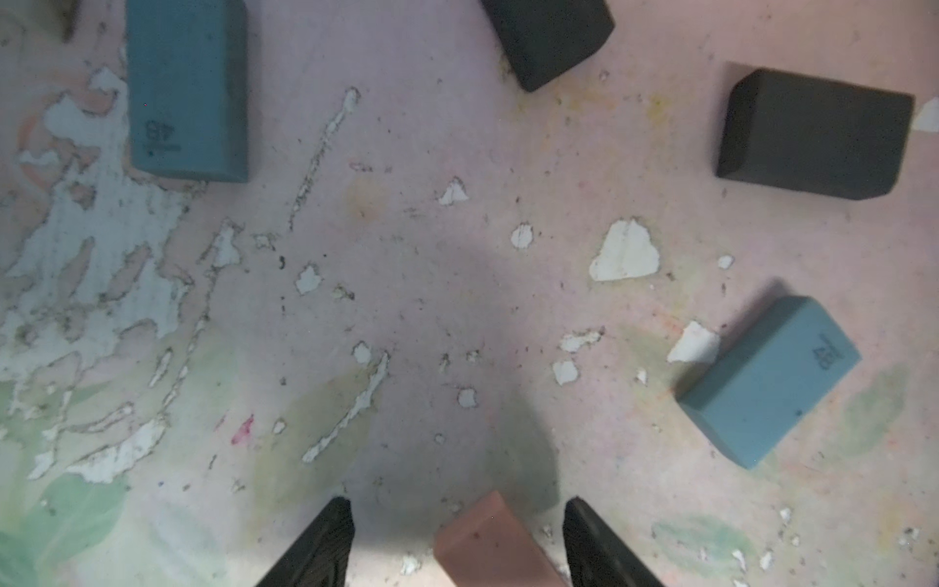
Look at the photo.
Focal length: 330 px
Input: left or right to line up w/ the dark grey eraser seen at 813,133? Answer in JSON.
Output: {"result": "right"}
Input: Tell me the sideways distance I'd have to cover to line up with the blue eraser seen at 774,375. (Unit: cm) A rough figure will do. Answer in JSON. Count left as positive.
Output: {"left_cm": -9}
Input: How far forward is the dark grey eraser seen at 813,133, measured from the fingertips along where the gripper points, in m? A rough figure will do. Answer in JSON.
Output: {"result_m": 0.04}
